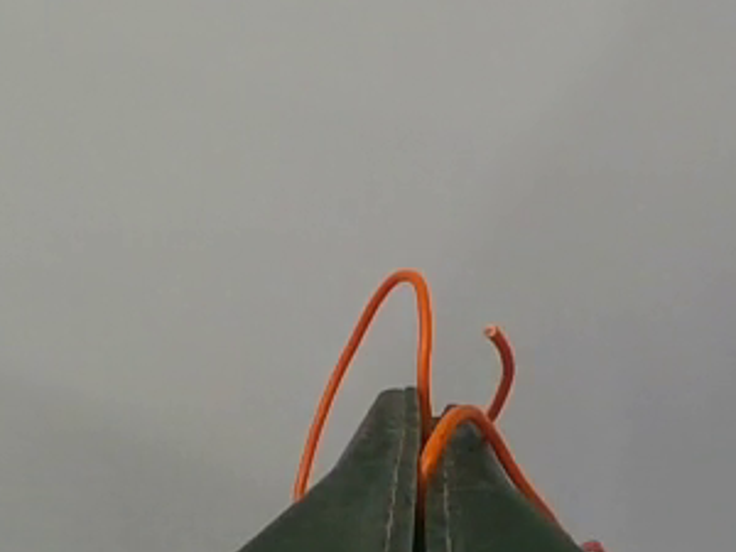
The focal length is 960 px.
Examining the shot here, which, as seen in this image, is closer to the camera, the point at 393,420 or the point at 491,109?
the point at 393,420

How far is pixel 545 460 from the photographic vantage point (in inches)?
16.55

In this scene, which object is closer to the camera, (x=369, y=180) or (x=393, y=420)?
(x=393, y=420)

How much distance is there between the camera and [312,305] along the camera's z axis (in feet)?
1.347

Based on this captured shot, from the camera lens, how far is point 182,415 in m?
0.449

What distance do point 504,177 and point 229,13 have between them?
0.404 ft

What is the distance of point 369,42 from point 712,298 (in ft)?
0.547

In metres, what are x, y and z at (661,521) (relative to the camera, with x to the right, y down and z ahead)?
(0.133, 0.111, 0.422)

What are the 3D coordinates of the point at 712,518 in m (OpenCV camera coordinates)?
(0.155, 0.109, 0.417)

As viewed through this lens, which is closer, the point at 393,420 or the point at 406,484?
the point at 406,484

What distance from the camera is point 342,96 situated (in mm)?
377

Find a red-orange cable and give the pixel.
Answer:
(347, 354)

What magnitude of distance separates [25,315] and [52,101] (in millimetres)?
101

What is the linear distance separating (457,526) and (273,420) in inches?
13.95

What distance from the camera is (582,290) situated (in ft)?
1.254

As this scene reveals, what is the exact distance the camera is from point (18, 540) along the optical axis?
0.505m

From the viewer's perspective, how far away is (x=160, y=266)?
16.58 inches

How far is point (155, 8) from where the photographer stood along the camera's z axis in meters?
0.382
